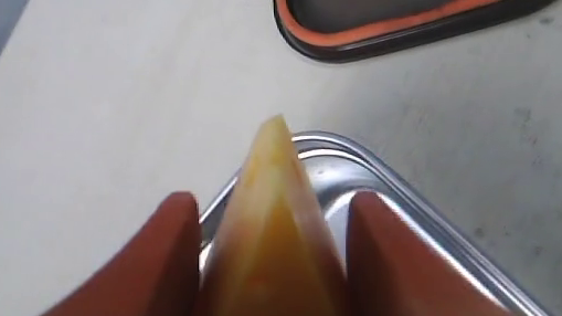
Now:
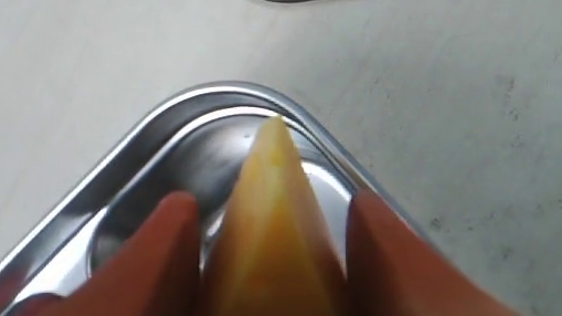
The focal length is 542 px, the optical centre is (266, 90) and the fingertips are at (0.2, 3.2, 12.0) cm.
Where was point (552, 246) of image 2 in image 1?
out of view
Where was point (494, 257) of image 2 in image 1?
[528, 255]
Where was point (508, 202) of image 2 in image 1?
[535, 210]
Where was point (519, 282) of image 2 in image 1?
[549, 273]
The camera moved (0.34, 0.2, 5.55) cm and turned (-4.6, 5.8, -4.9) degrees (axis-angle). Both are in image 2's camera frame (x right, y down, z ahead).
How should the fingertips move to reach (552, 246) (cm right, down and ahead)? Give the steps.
Match in image 1: out of view, so can't triangulate
Depth ~ 16.2 cm
Right of the camera ~ 8.4 cm
Down from the camera ~ 4.6 cm
From the fingertips = (right, down, depth) - fingertips = (8.4, 4.6, 16.2) - (0.2, 3.2, 12.0) = (8.2, 1.4, 4.2) cm
Would closing now pinch that exact spot? no
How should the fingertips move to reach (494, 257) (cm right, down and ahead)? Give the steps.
Match in image 1: (528, 255)
Lens distortion: small
Corrected for the turn = (528, 255) rotated by (4.6, -5.8, 4.9) degrees = (446, 221)
Parallax in x = 446 - 494 = -48 px
Pixels from centre = 446 - 266 = 180 px
Depth = (focal length * move right - pixels from centre * move ahead) / parallax = (542 * 0.34 - 180 * 5.55) / (-48) = (184.28 - 999) / (-48) = -814.72 / (-48) = 17.0 cm
Right of the camera = (x - centre x) * depth / focal length = (494 - 266) * 17.0 / 542 = 7.2 cm
Down from the camera = (y - centre y) * depth / focal length = (257 - 90) * 17.0 / 542 = 5.2 cm
From the fingertips = (right, down, depth) - fingertips = (7.2, 5.2, 17.0) - (0.2, 3.2, 12.0) = (7.0, 2.0, 5.0) cm
Would closing now pinch that exact spot? no
